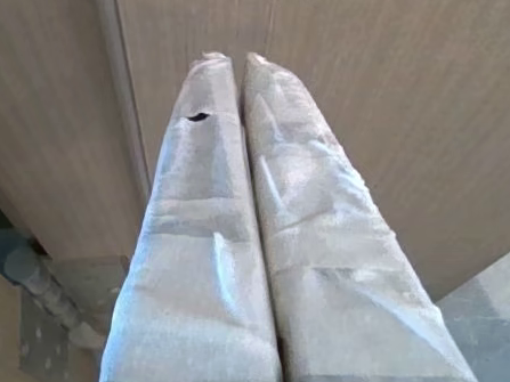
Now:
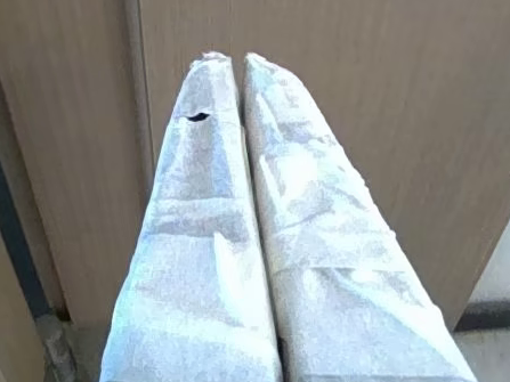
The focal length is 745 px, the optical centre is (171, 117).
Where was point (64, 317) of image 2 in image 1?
[40, 252]
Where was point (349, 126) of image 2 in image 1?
[430, 102]
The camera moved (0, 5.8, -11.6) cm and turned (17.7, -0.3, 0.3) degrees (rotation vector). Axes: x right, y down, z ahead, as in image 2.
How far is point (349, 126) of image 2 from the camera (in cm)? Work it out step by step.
In image 1: (430, 102)
Lens distortion: small
With the camera's turn undone = (430, 102) rotated by (-17.7, 0.3, -0.3) degrees = (446, 337)
Disparity in y = 337 - 126 = 211 px
Pixels from centre = 337 - 117 = 220 px
Depth = (focal length · move down - pixels from centre · move ahead) / disparity = (745 · 5.8 - 220 · (-11.6)) / 211 = (4321 - (-2552)) / 211 = 6873 / 211 = 32.6 cm
